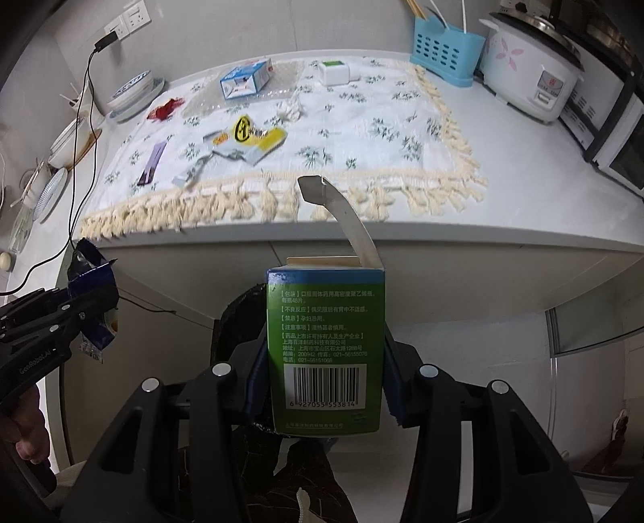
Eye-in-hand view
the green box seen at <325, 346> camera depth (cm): 9.2
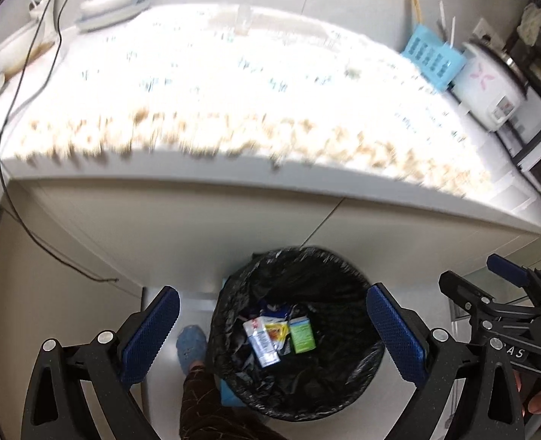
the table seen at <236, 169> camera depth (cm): 17.6
